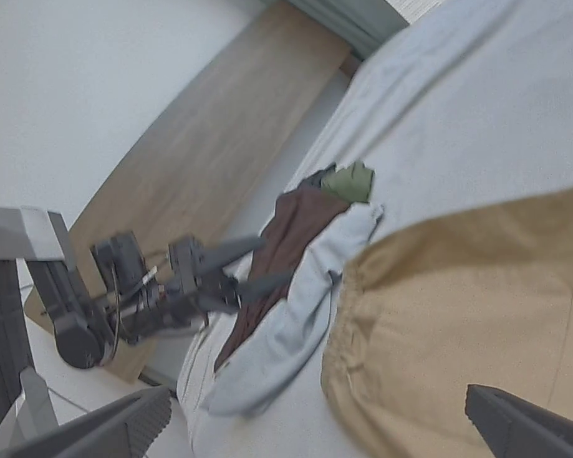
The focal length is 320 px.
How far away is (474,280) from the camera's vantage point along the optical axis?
0.22 metres

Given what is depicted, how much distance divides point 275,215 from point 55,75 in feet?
3.12

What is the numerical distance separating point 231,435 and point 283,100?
1049 millimetres

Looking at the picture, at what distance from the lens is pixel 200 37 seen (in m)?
1.12

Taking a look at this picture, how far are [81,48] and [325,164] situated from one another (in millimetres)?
968

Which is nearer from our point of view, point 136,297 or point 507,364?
point 507,364

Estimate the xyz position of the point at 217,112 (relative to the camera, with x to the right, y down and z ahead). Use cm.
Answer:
(-23.6, -39.2, 105.4)

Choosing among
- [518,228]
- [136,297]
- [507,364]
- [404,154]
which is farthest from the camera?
[404,154]

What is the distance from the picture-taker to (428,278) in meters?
0.26

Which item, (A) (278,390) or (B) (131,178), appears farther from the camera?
(B) (131,178)

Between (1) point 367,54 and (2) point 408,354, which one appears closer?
(2) point 408,354

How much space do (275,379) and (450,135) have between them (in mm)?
404

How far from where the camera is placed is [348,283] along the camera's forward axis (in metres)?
0.33

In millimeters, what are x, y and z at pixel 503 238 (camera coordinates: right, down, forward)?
(156, 7, 203)

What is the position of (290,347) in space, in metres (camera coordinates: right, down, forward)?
(0.003, 0.159, 0.420)

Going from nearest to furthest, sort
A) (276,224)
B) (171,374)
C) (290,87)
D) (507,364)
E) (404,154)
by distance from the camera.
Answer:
(507,364), (404,154), (276,224), (171,374), (290,87)

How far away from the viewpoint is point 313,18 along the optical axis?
1.23 meters

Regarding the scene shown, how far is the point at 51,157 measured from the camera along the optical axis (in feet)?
2.92

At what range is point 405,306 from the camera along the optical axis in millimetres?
238

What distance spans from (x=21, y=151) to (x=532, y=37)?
4.253 ft

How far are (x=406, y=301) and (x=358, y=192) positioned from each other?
29.7 cm

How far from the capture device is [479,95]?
38.4 centimetres

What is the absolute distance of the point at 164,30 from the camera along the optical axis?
3.529 ft
